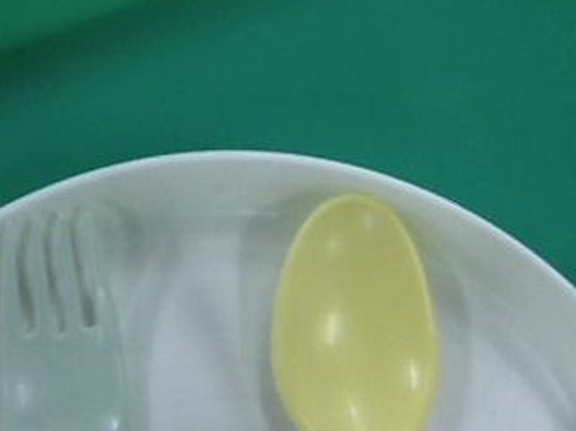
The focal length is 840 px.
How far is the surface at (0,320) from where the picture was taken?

The surface at (0,320) appears at a camera distance of 171 mm.

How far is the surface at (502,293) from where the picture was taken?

The surface at (502,293) appears at a camera distance of 180 mm.

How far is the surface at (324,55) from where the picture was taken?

The surface at (324,55) appears at a camera distance of 190 mm.

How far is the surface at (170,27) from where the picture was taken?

The surface at (170,27) appears at a camera distance of 188 mm.

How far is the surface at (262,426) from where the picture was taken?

The surface at (262,426) appears at a camera distance of 179 mm.

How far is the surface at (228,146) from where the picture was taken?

The surface at (228,146) appears at a camera distance of 186 mm.

